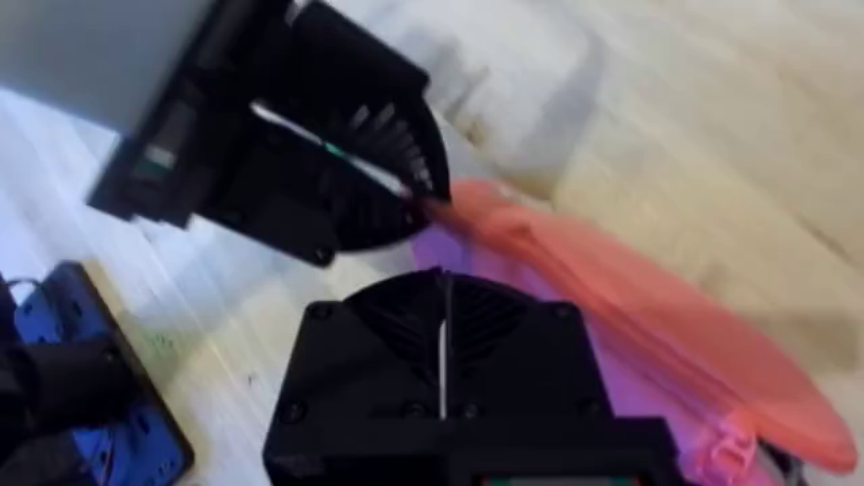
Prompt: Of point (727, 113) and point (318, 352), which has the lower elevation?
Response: Point (727, 113) is lower.

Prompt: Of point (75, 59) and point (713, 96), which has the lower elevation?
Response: It's point (713, 96).

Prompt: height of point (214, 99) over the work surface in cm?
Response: Its height is 18.9 cm.

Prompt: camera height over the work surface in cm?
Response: It's 30.1 cm up.

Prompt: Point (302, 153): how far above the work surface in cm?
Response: It's 15.3 cm up.

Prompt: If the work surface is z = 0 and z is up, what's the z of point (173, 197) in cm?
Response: It's 18.6 cm up.

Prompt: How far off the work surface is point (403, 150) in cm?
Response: Its height is 12.0 cm.

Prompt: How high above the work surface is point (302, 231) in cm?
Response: It's 14.4 cm up.

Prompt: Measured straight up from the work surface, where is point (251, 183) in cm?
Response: Its height is 16.1 cm.

